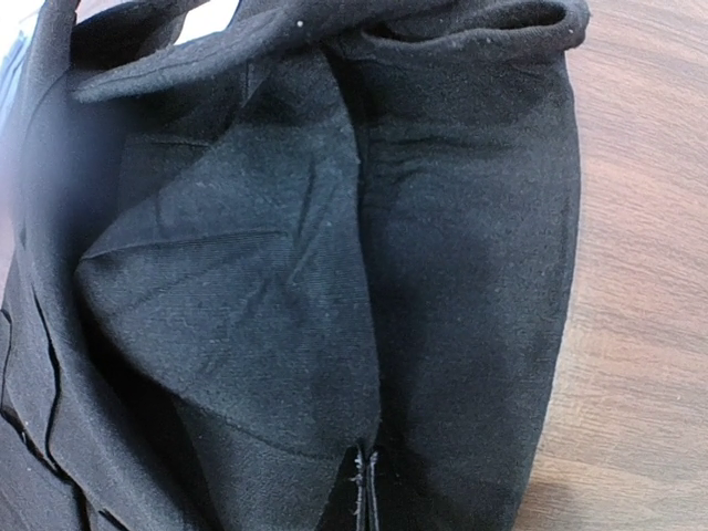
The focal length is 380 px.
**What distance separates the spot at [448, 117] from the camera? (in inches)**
4.2 in

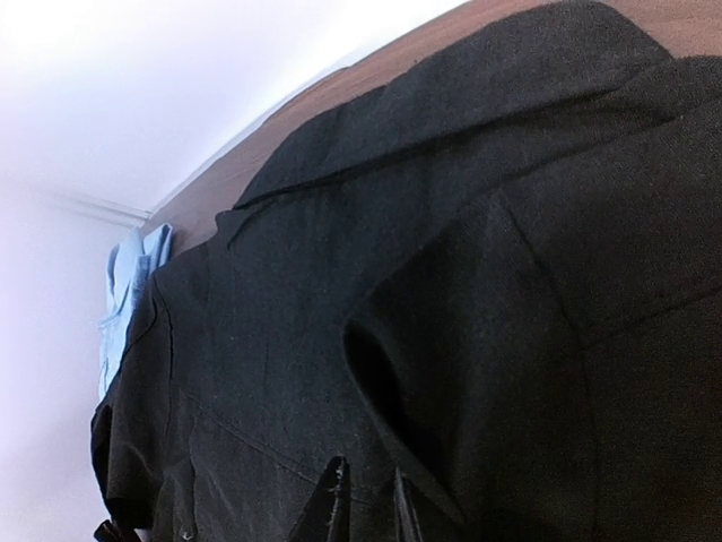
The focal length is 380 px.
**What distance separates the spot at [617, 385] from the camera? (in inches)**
2.8 in

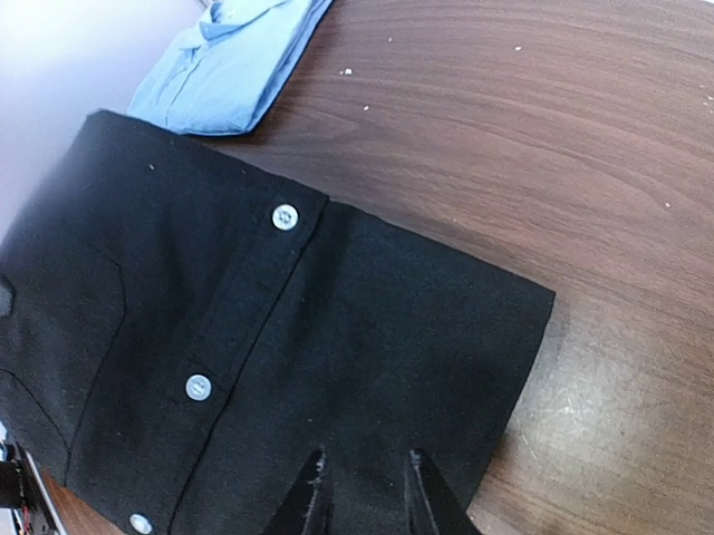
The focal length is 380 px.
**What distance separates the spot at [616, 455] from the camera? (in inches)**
5.0 in

